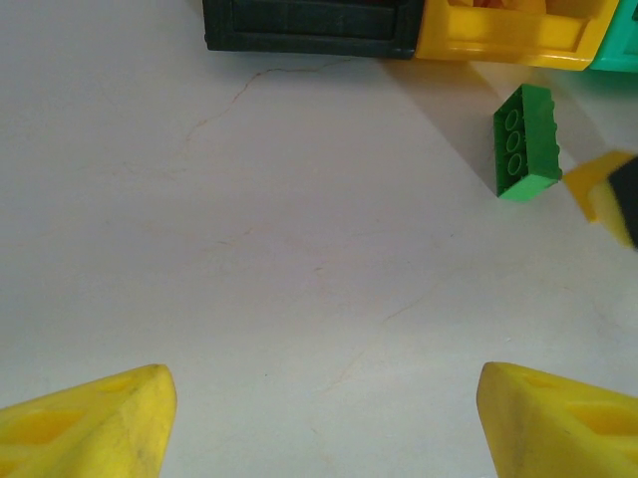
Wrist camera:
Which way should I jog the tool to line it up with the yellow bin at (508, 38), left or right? right
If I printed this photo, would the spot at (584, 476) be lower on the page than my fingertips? yes
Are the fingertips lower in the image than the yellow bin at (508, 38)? yes
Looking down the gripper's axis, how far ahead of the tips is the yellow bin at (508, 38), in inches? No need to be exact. 8in
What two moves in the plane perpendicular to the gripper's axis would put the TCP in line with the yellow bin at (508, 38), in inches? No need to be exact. right 4in, then up 3in
